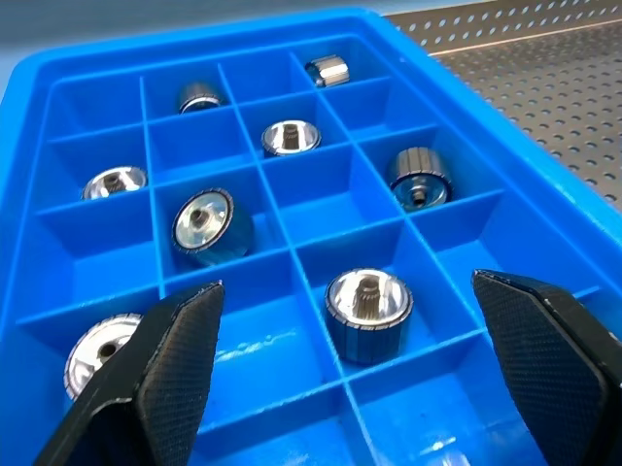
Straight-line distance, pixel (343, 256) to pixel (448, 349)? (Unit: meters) 0.062m
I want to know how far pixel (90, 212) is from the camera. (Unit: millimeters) 179mm
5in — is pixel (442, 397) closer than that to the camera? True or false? false
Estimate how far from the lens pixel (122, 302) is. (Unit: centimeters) 14.8cm
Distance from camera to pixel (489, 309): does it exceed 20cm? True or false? false
